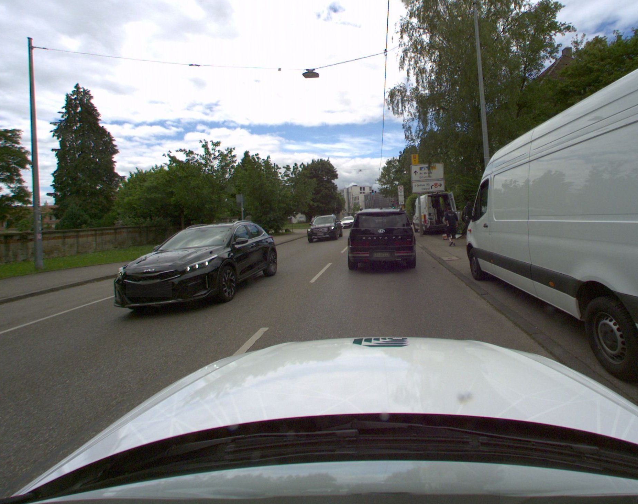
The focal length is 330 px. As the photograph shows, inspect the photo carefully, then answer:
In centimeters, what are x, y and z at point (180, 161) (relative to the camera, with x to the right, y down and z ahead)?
(-758, -513, 1995)

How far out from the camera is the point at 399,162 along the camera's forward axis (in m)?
58.1

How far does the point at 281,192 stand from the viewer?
3054 centimetres

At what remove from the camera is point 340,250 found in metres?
14.6

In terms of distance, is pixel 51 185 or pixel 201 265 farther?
pixel 51 185

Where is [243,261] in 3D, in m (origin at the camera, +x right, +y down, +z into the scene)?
(-1.49, 0.16, 7.34)

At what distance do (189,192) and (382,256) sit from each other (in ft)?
51.7

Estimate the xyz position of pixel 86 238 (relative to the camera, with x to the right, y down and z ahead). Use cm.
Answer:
(-1214, -91, 2034)

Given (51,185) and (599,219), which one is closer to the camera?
(599,219)

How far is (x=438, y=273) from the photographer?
26.2 ft

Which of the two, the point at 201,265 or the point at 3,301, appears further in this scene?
the point at 3,301

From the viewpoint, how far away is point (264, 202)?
103 feet

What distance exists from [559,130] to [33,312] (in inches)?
389

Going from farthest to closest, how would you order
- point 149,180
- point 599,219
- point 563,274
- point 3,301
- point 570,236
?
point 149,180 > point 3,301 > point 563,274 > point 570,236 > point 599,219

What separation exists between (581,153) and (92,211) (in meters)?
53.8

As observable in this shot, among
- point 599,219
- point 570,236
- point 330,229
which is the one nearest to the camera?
point 599,219

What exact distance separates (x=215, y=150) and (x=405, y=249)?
1547 centimetres

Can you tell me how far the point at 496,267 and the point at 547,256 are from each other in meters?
1.95

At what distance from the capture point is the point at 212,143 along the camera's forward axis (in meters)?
19.9

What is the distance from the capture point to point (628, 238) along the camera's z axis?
2.24 meters

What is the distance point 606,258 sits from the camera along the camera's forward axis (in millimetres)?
2531

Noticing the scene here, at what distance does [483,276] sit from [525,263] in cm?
266

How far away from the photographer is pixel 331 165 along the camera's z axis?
5784cm
